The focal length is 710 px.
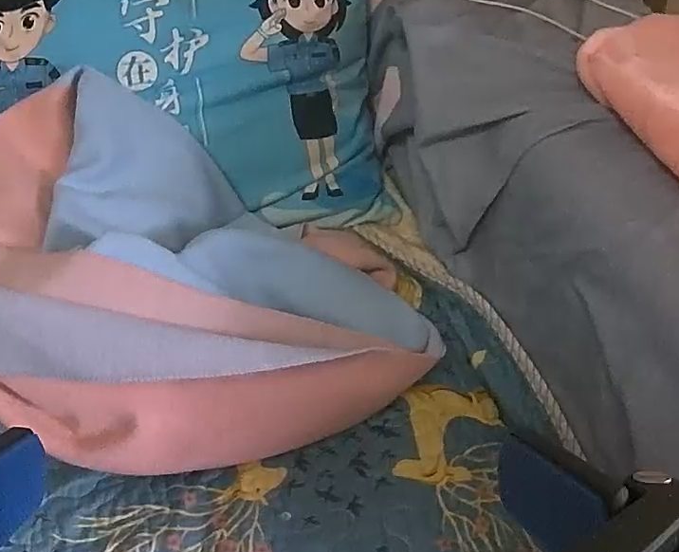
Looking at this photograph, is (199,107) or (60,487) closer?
(60,487)

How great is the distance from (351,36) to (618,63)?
258mm

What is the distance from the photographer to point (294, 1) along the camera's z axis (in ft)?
1.909

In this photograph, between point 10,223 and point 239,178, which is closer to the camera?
point 10,223

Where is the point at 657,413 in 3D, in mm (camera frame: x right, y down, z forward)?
(193, 82, 387)

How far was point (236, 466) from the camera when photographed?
431 millimetres

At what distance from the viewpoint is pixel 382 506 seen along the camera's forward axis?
0.421m

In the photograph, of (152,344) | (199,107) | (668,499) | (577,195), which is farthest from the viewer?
(199,107)

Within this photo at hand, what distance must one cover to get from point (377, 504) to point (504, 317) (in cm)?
18.9

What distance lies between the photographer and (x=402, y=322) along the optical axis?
45.4cm

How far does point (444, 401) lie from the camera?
48.6cm

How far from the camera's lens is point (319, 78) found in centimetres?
61.3

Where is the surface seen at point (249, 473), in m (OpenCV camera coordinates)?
(-0.055, 0.125, 0.428)

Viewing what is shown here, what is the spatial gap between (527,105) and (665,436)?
0.844ft

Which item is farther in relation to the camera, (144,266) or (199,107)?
(199,107)

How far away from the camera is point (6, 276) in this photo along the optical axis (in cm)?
36.4

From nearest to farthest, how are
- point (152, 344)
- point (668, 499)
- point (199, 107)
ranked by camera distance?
point (668, 499) → point (152, 344) → point (199, 107)

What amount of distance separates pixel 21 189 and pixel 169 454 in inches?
8.32

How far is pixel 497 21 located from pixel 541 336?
26.8 cm

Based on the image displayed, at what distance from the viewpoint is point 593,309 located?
1.445 ft

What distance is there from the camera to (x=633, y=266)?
412mm

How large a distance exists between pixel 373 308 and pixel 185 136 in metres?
0.210

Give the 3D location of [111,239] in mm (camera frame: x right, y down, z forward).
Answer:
(-133, -21, 395)
